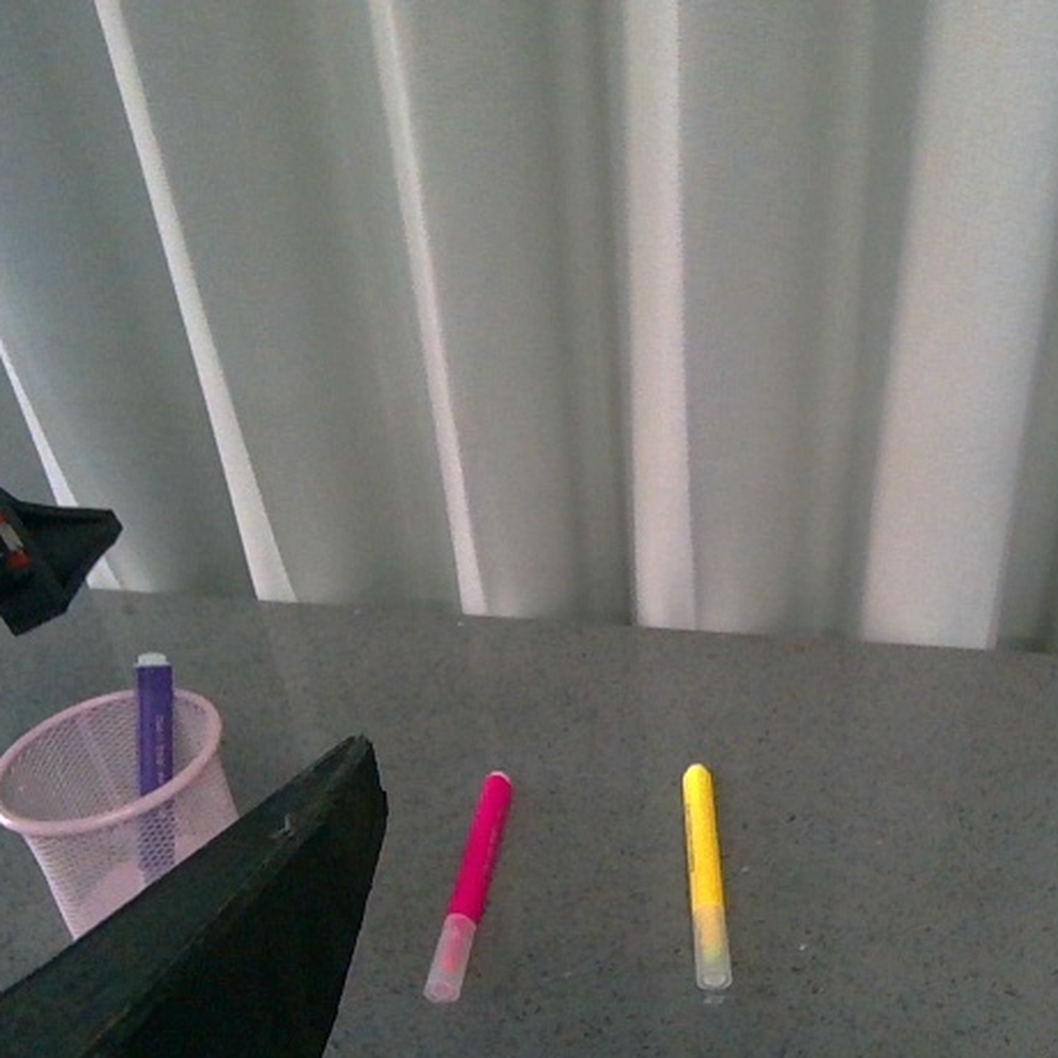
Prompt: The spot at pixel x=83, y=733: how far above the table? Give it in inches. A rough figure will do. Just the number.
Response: 4

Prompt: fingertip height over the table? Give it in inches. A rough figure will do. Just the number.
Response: 11

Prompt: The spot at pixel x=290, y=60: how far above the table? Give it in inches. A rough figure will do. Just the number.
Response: 14

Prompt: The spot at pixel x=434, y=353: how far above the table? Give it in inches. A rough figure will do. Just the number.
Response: 8

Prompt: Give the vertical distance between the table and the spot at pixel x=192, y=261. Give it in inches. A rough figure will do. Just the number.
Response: 10

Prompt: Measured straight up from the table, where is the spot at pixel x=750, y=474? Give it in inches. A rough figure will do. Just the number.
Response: 5

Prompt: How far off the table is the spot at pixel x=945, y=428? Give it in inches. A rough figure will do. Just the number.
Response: 6

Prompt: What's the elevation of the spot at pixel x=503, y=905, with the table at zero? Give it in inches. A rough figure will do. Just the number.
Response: 0

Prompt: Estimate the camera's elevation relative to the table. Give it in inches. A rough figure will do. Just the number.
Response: 14

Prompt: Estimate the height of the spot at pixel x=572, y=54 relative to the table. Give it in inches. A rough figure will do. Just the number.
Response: 14

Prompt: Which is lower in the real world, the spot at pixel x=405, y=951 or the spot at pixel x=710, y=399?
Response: spot at pixel x=405, y=951

